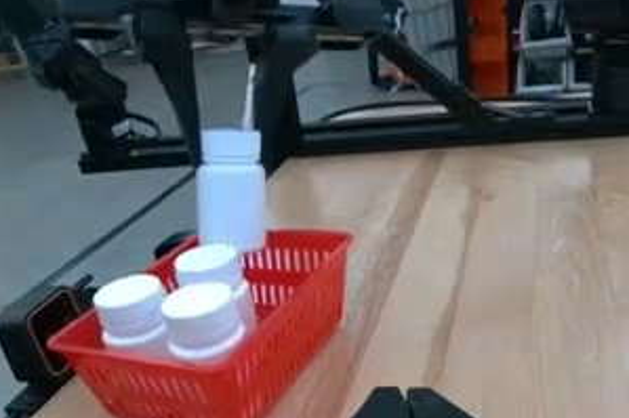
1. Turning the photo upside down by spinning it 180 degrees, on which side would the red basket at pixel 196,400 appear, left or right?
Right
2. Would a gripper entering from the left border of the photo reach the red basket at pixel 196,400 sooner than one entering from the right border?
Yes
